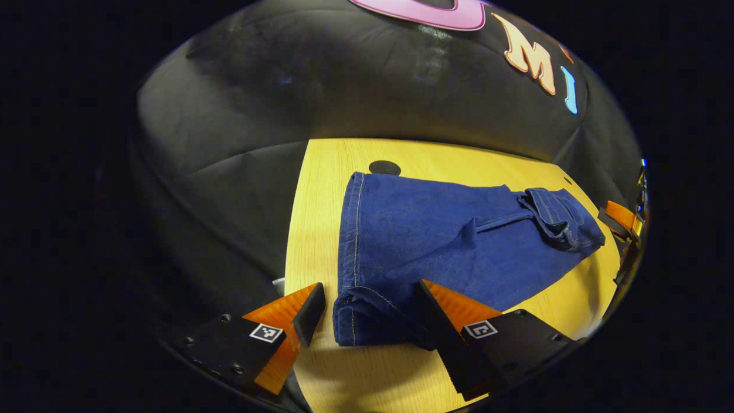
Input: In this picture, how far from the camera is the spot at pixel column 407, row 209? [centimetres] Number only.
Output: 12.3
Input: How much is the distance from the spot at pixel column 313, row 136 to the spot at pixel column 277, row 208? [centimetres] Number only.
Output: 11.6
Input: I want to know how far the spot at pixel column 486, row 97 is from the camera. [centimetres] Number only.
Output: 14.7
